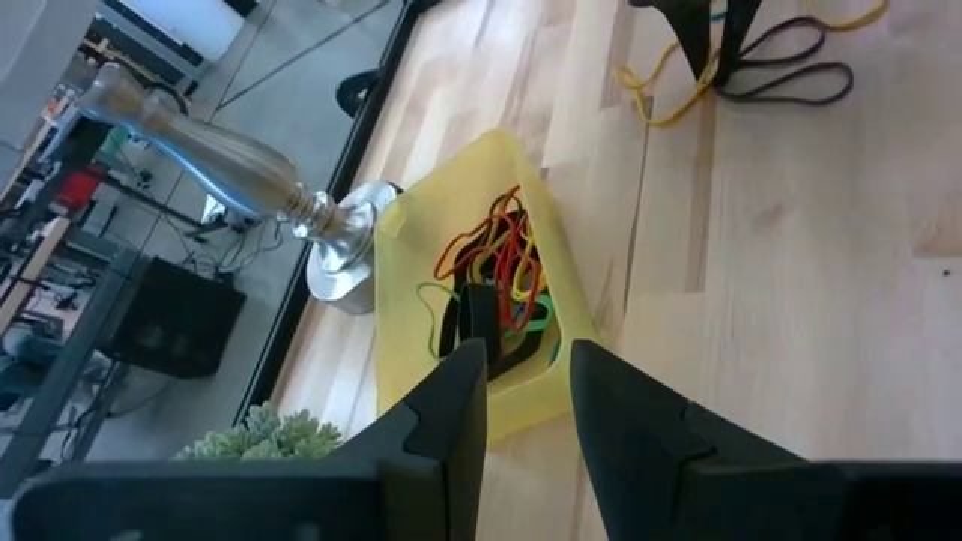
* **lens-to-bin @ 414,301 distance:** 36.0 centimeters
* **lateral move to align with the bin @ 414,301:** left: 6.4 centimeters
